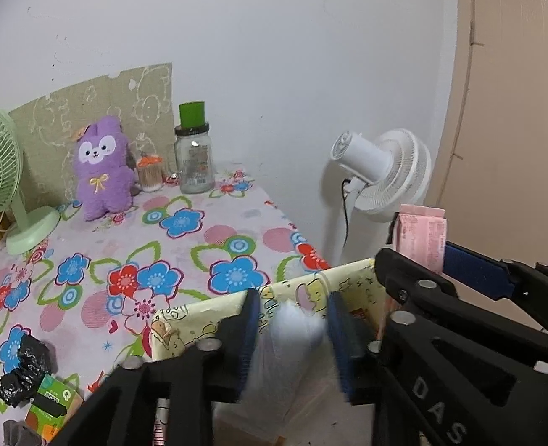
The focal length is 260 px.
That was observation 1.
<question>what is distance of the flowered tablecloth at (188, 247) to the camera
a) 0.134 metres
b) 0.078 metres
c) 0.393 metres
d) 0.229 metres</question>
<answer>c)</answer>
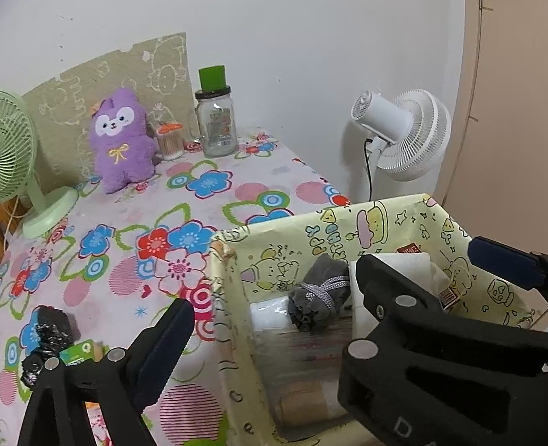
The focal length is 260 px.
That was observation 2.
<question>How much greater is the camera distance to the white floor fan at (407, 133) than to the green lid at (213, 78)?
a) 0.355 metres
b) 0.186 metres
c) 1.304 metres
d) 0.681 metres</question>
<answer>b)</answer>
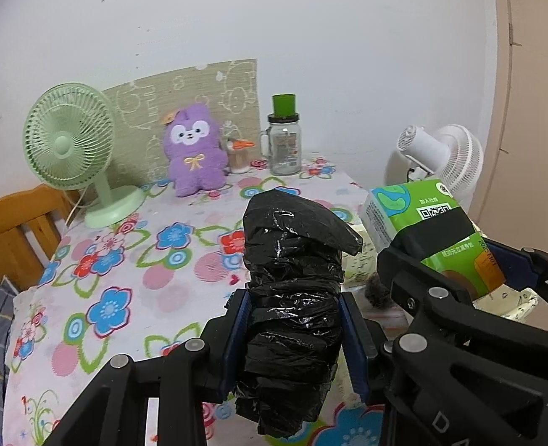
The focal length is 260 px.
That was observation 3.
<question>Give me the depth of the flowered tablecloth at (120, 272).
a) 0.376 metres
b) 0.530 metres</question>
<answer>a)</answer>
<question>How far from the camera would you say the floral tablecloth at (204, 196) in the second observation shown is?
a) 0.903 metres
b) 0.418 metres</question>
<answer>b)</answer>
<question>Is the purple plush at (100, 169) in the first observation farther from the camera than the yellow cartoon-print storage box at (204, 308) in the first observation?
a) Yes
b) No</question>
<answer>a)</answer>
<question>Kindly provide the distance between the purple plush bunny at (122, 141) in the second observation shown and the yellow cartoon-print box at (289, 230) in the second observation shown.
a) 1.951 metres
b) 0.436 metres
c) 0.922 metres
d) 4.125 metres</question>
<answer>b)</answer>
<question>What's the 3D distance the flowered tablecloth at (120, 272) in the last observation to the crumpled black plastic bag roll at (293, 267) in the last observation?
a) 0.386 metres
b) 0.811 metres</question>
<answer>a)</answer>
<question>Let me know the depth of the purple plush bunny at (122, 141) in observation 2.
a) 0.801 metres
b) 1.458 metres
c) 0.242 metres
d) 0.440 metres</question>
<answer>d)</answer>
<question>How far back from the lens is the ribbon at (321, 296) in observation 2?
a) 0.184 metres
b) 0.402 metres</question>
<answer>a)</answer>
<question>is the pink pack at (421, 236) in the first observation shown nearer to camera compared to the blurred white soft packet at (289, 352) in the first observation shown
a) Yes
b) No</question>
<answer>b)</answer>
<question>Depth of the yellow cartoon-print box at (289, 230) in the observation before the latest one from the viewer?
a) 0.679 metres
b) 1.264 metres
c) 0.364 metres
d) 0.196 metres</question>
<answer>d)</answer>
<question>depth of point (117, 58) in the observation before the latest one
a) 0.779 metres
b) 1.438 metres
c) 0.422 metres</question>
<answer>c)</answer>
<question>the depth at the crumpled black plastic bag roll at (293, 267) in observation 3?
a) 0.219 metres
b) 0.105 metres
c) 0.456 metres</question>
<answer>b)</answer>
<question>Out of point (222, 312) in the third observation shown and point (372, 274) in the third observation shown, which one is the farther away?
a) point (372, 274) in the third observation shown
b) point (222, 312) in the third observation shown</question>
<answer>b)</answer>
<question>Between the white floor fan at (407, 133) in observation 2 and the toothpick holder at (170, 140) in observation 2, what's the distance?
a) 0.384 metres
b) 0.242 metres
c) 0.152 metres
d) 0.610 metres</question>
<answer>d)</answer>
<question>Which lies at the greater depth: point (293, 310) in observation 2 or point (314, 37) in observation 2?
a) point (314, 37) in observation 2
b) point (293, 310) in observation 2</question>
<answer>a)</answer>
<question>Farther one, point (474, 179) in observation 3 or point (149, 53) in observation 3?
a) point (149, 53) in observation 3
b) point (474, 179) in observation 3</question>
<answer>b)</answer>
